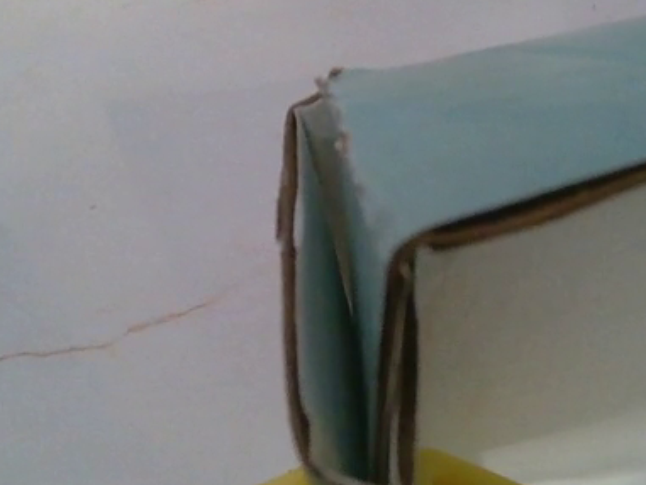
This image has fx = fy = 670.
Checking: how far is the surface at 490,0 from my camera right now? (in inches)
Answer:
12.9
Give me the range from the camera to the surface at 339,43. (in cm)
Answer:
31.2
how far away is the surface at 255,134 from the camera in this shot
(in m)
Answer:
0.269
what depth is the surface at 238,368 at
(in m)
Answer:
0.193
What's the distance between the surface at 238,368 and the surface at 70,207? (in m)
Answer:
0.101
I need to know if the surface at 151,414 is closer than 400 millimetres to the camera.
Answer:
Yes.
